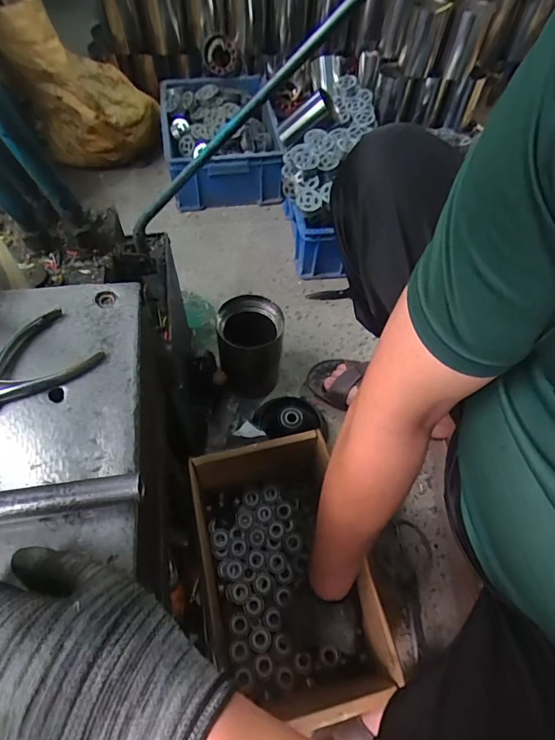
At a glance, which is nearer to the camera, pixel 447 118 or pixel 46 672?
pixel 46 672

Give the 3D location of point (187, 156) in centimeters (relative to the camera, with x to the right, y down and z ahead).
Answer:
(-22.7, -54.1, 108.0)

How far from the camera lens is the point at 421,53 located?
1090 millimetres

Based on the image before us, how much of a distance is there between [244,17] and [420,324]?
4.940 ft

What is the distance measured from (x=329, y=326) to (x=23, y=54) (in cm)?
86.6

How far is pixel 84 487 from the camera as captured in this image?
28.8cm

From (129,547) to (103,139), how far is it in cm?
111.1

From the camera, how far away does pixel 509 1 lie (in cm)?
130.4

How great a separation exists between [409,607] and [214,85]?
137.8cm

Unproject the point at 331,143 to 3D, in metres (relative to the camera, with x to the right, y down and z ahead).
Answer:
(0.118, -0.492, 0.930)

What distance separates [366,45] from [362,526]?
1.317 m

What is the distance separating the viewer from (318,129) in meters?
0.986

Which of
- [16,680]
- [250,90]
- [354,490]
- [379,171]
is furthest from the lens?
[250,90]

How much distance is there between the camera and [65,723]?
0.190 meters

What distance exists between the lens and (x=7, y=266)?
0.449 m

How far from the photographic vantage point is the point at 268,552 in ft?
2.194

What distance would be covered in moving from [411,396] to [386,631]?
0.982 ft

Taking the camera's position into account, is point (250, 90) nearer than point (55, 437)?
No

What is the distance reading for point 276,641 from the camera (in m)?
0.615

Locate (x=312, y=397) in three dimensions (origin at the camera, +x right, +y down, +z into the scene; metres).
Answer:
(0.070, 0.056, 0.865)

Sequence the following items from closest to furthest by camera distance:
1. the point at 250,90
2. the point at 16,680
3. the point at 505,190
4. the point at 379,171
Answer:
1. the point at 16,680
2. the point at 505,190
3. the point at 379,171
4. the point at 250,90

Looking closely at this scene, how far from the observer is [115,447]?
32.2 cm

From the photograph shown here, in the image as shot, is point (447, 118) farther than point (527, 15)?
No
